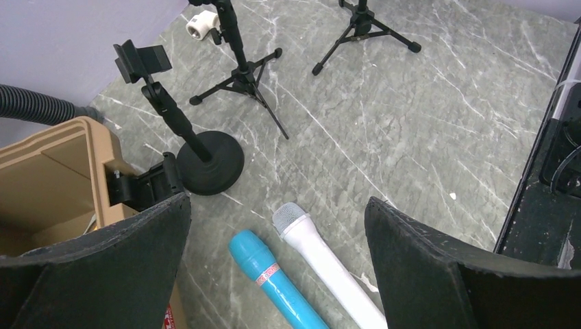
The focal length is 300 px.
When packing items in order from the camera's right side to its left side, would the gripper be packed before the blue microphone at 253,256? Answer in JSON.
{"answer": "yes"}
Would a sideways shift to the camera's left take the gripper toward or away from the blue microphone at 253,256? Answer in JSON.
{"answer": "toward"}
